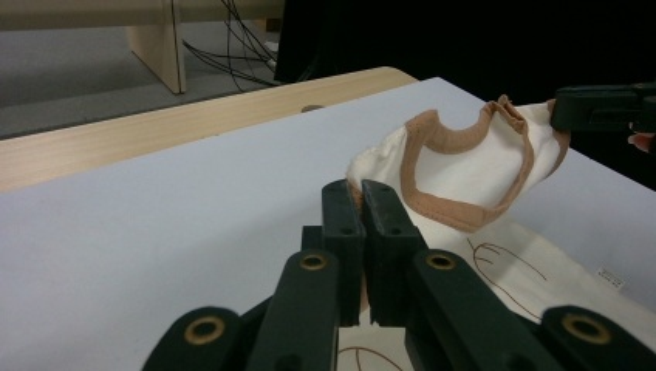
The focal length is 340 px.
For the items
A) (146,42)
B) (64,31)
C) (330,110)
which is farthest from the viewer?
(64,31)

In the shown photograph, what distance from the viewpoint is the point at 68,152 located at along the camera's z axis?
30.2 cm

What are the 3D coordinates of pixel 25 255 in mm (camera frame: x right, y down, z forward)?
(-183, 42, 202)

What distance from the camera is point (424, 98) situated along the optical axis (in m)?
0.490

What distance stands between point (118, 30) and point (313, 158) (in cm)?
238.0

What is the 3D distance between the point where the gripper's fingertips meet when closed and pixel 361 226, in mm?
31

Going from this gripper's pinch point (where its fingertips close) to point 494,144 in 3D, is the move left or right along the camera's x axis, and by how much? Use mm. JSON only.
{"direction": "right", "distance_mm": 100}

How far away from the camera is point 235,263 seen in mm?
225

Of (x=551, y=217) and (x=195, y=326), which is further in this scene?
(x=551, y=217)

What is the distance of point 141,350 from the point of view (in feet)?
0.577

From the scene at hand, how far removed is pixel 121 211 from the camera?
240mm

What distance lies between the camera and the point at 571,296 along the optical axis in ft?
0.850

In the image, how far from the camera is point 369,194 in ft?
0.321

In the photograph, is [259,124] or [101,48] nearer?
[259,124]

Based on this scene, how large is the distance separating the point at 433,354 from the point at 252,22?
2.811m

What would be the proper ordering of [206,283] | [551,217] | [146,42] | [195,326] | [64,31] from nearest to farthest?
[195,326] → [206,283] → [551,217] → [146,42] → [64,31]

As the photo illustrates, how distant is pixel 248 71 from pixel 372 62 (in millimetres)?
890

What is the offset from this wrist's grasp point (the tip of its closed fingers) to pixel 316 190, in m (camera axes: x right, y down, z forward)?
(-0.019, -0.003, 0.181)

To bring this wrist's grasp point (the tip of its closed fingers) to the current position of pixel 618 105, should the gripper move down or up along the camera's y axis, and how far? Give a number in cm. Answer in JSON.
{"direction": "up", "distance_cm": 5.7}

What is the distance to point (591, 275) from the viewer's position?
280 mm

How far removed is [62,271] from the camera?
0.653 ft

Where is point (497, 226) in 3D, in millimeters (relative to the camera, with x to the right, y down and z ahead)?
(155, 37, 304)

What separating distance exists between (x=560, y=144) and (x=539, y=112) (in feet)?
0.098

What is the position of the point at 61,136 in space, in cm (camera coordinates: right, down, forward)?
(-25.4, -4.7, 31.7)

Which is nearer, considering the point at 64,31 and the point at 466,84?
the point at 466,84

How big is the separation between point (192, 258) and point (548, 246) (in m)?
0.296

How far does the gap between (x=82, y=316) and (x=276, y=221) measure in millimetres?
129
